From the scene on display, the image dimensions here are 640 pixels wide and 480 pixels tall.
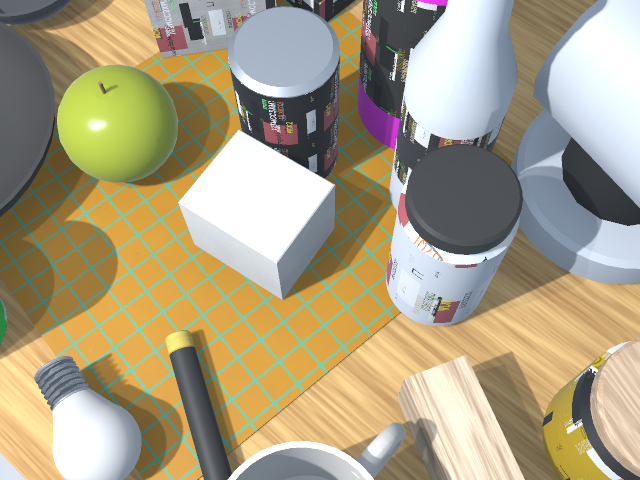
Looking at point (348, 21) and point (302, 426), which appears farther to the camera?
point (348, 21)

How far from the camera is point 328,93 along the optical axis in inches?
17.79

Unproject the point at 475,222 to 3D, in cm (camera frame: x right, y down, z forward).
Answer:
(7.9, -0.9, 38.7)

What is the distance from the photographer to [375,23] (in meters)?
0.46

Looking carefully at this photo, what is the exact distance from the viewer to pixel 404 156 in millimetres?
471

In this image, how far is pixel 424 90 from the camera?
1.325 feet

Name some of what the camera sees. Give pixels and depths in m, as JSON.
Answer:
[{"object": "mug", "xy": [321, 460], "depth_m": 0.397}, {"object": "bulb", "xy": [87, 426], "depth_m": 0.426}]

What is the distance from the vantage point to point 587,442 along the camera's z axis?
39.1cm

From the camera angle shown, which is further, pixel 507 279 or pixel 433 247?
pixel 507 279

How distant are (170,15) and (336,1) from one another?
0.13 m

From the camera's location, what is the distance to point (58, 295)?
51.1 cm

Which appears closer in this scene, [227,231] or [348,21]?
[227,231]

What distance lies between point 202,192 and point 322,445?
0.18 m

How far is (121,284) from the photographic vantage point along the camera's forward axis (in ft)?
1.69

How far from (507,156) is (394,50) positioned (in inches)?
5.58

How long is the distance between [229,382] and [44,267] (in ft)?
0.50

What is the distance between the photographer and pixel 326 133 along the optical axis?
0.49m

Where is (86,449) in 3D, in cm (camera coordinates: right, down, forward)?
(-12.9, 11.6, 42.1)
